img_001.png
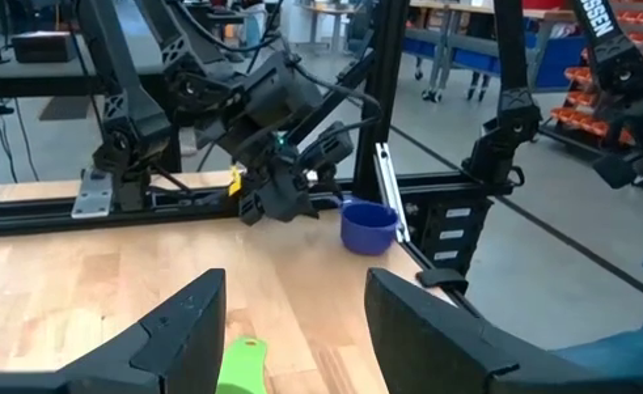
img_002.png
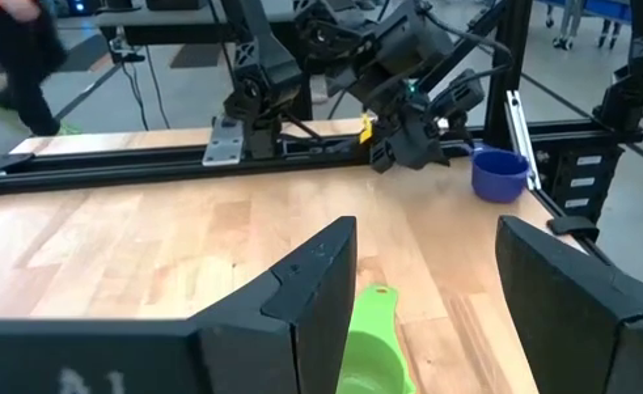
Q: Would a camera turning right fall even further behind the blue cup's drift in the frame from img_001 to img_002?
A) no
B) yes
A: A
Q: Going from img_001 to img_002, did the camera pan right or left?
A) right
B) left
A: B
